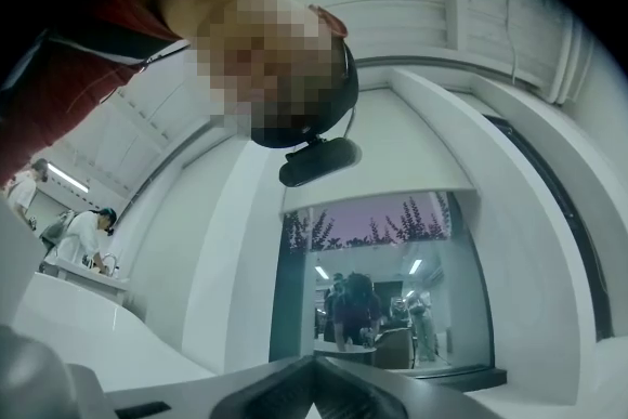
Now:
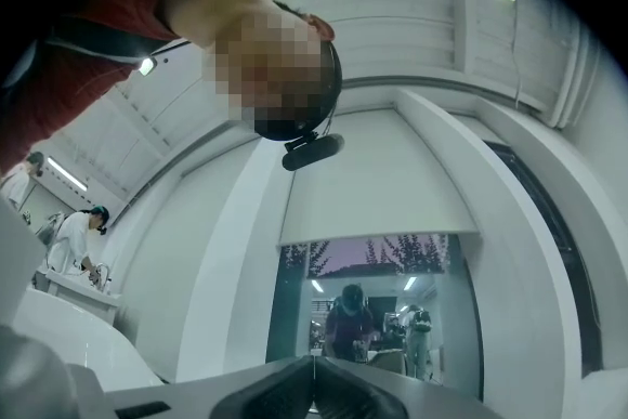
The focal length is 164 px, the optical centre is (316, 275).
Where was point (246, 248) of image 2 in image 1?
[250, 211]
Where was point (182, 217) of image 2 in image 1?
[186, 203]
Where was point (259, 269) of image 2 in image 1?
[263, 232]
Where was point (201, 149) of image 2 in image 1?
[201, 140]
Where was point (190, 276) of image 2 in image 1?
[195, 255]
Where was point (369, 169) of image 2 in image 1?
[367, 142]
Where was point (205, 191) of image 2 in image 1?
[207, 177]
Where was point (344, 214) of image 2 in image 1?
[344, 182]
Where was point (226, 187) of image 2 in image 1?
[228, 171]
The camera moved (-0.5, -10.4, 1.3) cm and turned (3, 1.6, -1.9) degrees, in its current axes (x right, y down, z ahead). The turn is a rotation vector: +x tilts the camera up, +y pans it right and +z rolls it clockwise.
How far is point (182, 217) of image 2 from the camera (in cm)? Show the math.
In image 1: (186, 203)
Lens distortion: too large to triangulate
Depth: about 113.1 cm
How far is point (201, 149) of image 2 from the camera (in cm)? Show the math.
In image 1: (201, 140)
Lens distortion: too large to triangulate
Depth: about 139.9 cm
